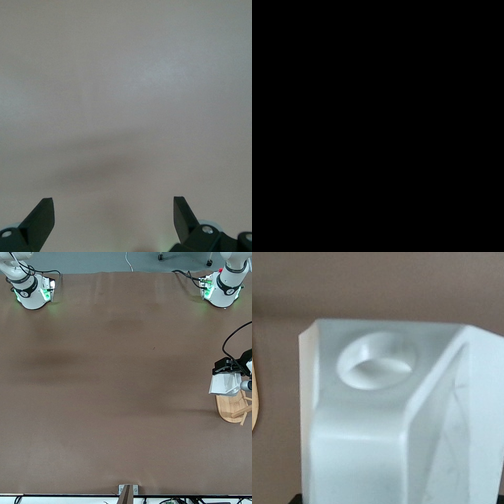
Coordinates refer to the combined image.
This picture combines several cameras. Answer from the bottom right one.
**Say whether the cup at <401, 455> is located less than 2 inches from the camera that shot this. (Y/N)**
N.

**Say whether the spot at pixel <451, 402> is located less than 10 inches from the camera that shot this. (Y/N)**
Y.

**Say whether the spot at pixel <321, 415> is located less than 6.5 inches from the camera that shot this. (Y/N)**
Y.

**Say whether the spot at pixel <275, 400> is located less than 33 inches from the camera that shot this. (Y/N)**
Y.

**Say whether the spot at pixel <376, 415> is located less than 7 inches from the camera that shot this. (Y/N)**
Y.

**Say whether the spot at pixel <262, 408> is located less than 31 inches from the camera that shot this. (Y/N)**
Y.

